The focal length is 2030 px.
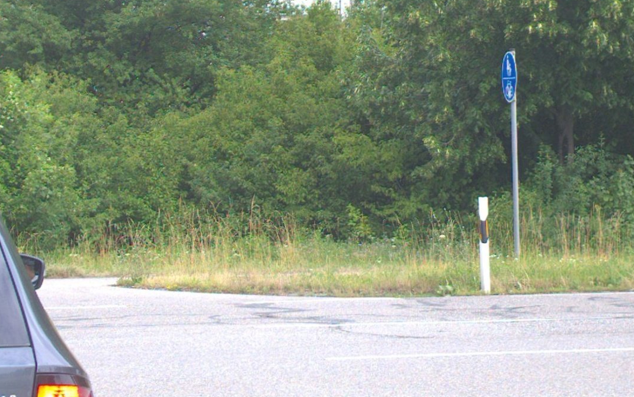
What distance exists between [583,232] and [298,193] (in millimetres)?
4971

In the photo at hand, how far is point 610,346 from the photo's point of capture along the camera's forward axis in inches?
579

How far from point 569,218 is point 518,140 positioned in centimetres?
155

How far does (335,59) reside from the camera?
1417 inches

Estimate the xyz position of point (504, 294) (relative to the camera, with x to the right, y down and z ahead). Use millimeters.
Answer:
(1967, 994, 21341)

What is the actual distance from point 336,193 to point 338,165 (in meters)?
0.52

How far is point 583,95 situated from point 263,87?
652cm

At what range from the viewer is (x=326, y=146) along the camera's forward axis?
3262 centimetres

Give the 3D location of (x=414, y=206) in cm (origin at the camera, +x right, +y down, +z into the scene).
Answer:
(150, 12, 3123)

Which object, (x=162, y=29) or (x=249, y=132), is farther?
(x=162, y=29)

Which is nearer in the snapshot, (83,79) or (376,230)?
(376,230)

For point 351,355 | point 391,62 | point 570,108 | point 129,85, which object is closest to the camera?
point 351,355

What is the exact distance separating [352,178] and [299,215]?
3.93 feet

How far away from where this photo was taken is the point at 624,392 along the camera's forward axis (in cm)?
1152

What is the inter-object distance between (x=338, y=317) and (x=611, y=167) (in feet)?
44.9

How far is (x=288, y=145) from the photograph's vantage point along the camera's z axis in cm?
3272

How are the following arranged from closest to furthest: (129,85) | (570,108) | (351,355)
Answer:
(351,355) → (570,108) → (129,85)

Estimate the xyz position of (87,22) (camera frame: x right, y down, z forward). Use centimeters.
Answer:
(-417, -317, 3681)

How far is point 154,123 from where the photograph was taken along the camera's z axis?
116ft

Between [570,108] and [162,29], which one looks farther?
[162,29]

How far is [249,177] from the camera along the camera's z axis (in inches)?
1284

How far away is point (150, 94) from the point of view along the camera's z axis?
3577 cm

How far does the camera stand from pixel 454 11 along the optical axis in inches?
1160
